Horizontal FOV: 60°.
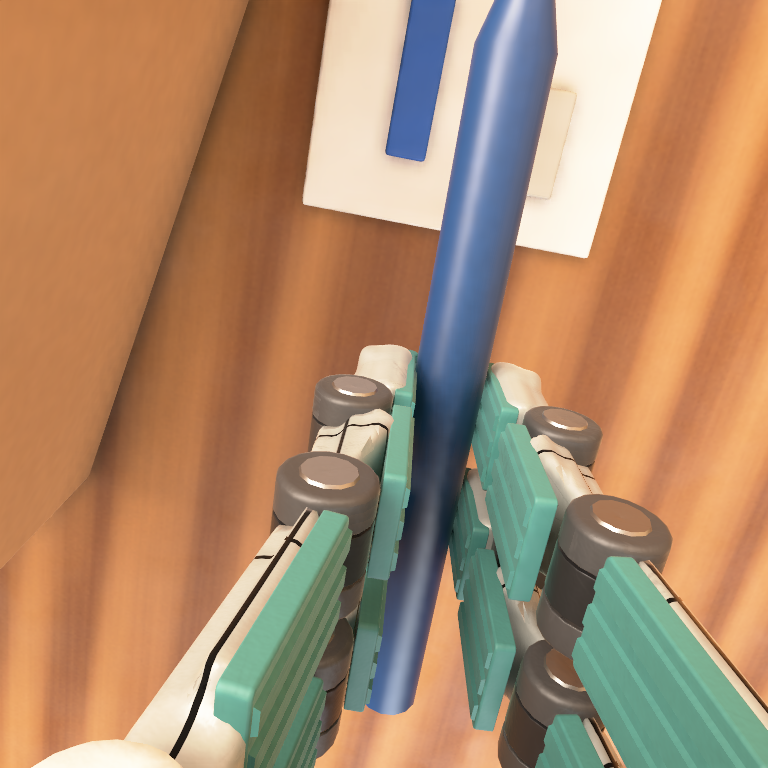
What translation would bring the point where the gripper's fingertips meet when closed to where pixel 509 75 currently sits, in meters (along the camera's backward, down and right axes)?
(0.026, -0.078, 0.011)

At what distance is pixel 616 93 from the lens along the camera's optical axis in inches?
10.03

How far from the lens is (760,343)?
28.9 cm

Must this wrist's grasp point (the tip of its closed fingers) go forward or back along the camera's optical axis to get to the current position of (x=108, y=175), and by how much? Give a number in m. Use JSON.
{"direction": "forward", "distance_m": 0.044}

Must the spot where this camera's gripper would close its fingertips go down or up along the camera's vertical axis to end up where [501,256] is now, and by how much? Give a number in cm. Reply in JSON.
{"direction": "up", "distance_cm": 4.8}

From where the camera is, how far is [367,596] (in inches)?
4.56

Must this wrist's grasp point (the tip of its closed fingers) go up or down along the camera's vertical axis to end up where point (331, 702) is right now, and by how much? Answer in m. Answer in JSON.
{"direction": "down", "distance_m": 0.027}

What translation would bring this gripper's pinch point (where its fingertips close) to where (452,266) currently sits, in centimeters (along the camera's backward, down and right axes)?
(1.2, -4.6, 0.3)

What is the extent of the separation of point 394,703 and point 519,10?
0.161 m

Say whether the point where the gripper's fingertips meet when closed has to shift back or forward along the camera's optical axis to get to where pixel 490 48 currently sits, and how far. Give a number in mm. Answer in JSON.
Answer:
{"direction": "back", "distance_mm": 26}

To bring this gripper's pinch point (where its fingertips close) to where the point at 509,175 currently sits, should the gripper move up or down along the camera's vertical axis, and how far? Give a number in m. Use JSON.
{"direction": "up", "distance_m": 0.062}

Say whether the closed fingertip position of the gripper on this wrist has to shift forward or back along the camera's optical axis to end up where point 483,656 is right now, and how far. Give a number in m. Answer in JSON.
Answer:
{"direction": "back", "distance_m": 0.033}

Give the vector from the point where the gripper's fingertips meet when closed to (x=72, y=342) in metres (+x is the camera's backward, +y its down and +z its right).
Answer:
(-0.073, -0.036, -0.113)

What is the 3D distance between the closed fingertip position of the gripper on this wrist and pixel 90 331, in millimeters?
147

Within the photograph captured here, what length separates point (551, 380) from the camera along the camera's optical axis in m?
0.298

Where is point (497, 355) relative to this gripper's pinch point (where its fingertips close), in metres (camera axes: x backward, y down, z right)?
(-0.148, -0.035, 0.039)

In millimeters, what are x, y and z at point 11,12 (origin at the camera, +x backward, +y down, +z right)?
(-120, -66, -67)

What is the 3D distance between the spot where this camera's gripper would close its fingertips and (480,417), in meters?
0.018
